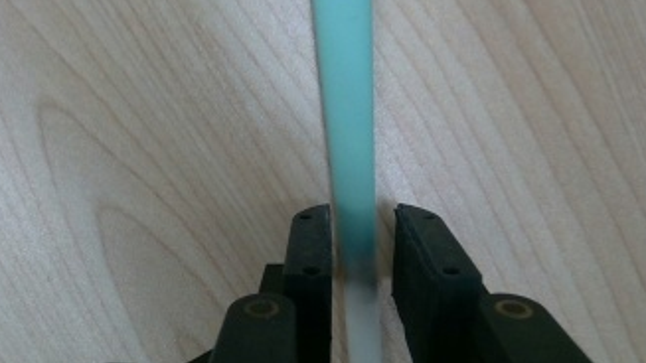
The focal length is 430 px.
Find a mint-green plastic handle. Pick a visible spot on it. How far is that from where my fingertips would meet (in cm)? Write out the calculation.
Where the fingertips would meet: pixel (361, 237), depth ≈ 11.2 cm
Mint-green plastic handle: pixel (352, 83), depth ≈ 10.4 cm
Ahead = object depth - fingertip depth = 10.4 - 11.2 = -0.8 cm
Right of the fingertips ≈ -0.3 cm
Down from the fingertips ≈ -3.8 cm
Total distance = √(ahead² + right² + down²) = √((-0.8)² + (-0.3)² + (-3.8)²) = 3.9 cm
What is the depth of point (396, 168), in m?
0.114
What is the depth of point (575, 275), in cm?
12.0
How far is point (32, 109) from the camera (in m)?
0.106
